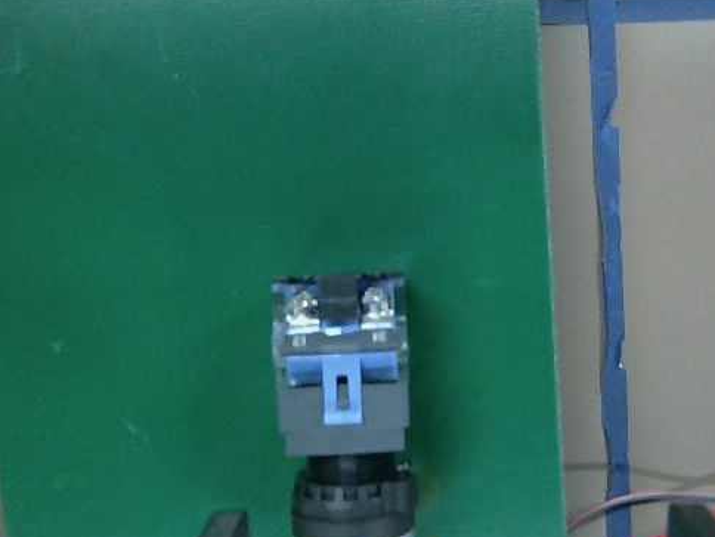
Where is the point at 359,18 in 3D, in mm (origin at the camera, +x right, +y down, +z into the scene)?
(1, -63, 175)

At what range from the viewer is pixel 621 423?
253 millimetres

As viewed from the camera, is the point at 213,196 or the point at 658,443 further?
the point at 658,443

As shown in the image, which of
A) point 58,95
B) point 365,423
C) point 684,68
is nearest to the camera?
point 365,423

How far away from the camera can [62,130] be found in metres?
0.177

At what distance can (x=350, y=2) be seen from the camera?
17.4 centimetres

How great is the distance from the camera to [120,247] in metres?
0.180

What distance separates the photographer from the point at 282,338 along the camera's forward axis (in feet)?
0.507

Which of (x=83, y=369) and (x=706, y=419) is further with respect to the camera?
(x=706, y=419)

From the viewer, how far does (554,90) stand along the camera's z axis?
0.245 m

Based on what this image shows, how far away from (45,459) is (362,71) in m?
0.130

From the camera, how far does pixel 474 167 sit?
0.578 feet

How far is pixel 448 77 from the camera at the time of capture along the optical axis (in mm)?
175

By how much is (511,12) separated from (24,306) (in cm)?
14.5

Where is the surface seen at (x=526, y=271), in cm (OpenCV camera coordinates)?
(4.4, 0.1, 17.7)

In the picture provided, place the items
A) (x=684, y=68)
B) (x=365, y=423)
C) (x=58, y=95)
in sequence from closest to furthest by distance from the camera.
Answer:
(x=365, y=423) < (x=58, y=95) < (x=684, y=68)

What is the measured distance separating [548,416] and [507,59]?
0.308 ft

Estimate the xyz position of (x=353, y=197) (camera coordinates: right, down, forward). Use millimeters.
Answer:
(-1, -18, 178)

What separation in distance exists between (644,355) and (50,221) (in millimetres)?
203

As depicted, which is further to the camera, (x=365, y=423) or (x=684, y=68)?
(x=684, y=68)

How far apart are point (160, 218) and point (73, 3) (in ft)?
0.185

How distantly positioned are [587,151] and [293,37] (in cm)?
12.3

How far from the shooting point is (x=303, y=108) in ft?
0.580
